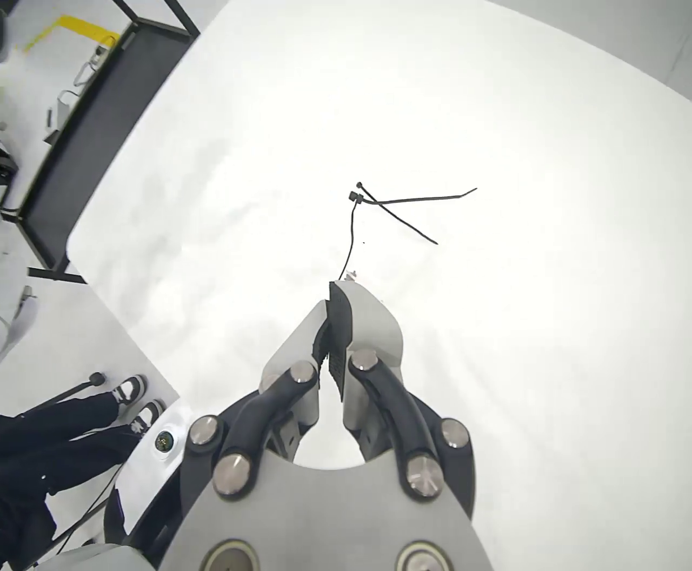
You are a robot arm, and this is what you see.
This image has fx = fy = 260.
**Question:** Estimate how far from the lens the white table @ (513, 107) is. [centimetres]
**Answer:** 25.0 centimetres

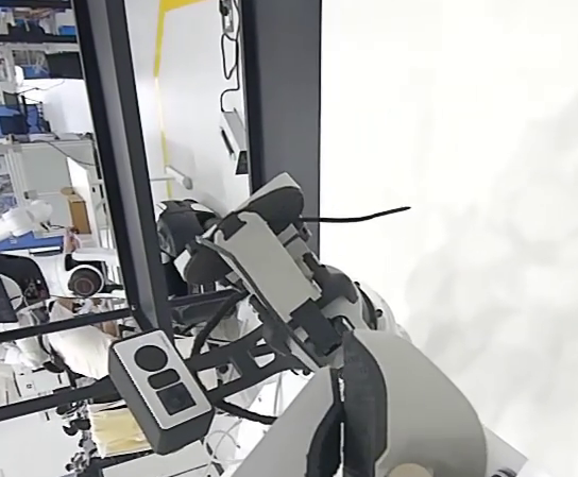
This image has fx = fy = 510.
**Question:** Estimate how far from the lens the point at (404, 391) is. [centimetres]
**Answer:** 9.2 centimetres

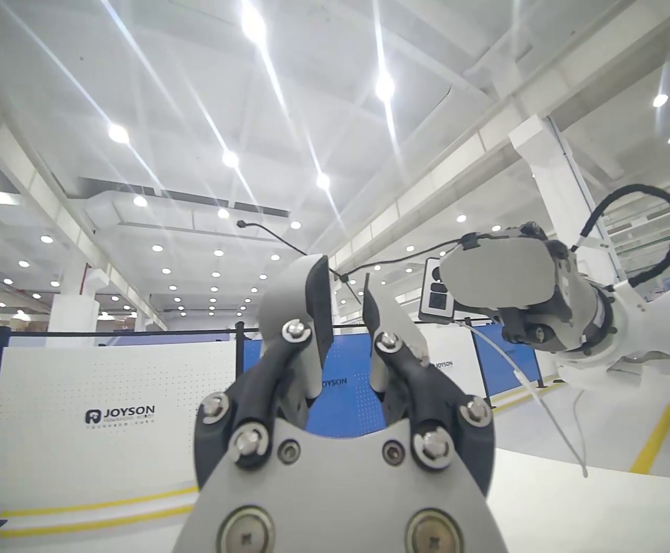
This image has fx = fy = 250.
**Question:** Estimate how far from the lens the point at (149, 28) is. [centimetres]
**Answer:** 298.5 centimetres

